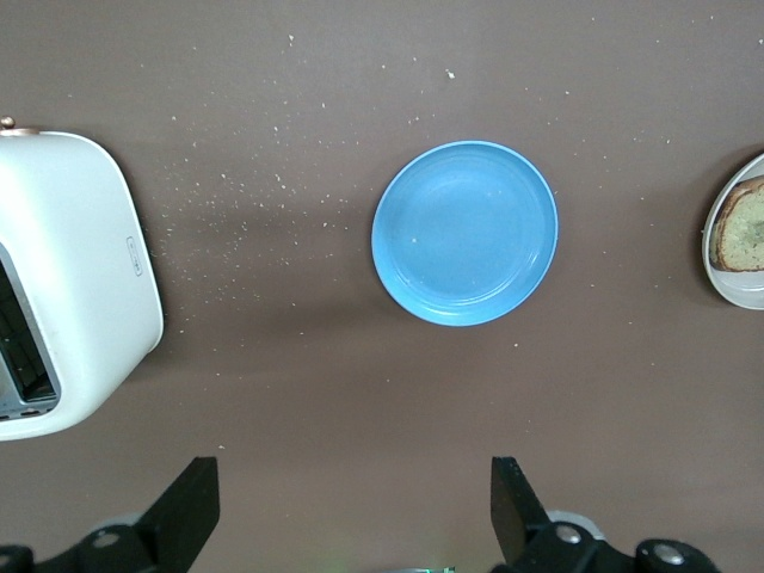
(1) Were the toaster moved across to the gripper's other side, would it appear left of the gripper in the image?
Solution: No
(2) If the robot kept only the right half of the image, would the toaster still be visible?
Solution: No
